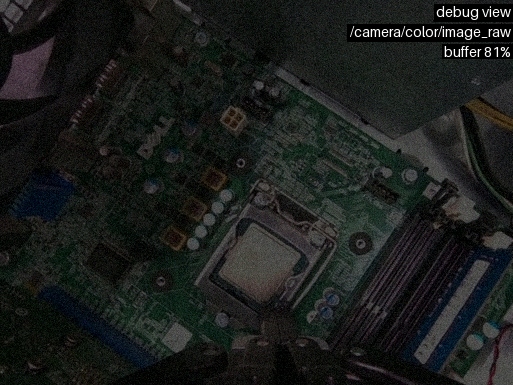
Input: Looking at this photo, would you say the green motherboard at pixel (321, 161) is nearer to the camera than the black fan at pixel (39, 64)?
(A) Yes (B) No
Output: (B) No
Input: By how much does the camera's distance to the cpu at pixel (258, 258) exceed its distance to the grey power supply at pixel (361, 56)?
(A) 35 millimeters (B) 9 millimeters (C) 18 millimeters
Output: (A) 35 millimeters
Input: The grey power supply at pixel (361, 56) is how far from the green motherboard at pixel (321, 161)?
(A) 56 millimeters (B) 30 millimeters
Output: (A) 56 millimeters
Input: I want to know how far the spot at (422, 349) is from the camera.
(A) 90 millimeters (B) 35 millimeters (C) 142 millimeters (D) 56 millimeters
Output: (C) 142 millimeters
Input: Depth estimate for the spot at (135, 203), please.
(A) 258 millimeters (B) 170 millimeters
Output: (B) 170 millimeters
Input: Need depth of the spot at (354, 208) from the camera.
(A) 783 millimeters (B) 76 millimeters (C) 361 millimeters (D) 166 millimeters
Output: (D) 166 millimeters
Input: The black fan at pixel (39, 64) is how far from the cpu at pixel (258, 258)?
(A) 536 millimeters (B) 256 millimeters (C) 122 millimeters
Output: (C) 122 millimeters
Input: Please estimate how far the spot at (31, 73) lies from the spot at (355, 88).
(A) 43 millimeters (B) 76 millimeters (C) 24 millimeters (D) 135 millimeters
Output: (D) 135 millimeters
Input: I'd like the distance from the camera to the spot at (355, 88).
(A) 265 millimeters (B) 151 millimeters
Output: (B) 151 millimeters
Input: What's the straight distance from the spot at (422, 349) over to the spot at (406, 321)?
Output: 15 millimeters
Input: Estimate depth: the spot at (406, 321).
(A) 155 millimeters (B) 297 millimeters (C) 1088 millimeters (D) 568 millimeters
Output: (A) 155 millimeters
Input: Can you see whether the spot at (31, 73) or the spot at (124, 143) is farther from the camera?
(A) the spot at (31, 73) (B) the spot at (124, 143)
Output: (B) the spot at (124, 143)
